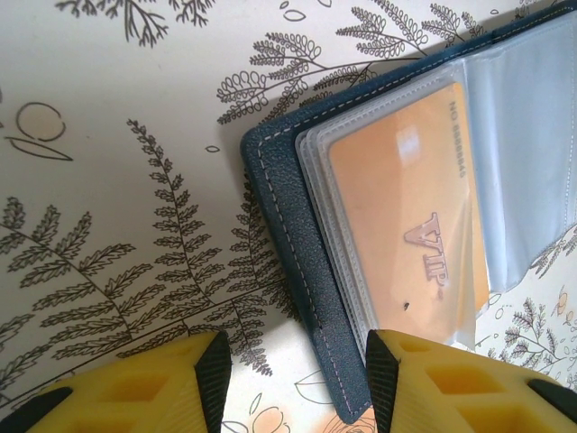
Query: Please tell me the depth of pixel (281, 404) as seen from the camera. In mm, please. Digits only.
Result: 110
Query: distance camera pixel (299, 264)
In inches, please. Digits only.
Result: 3.8
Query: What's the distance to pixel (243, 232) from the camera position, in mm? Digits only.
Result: 92
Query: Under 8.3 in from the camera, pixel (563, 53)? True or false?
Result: True
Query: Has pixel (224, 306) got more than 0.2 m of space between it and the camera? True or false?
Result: False
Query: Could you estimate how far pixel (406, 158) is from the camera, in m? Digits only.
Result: 0.102
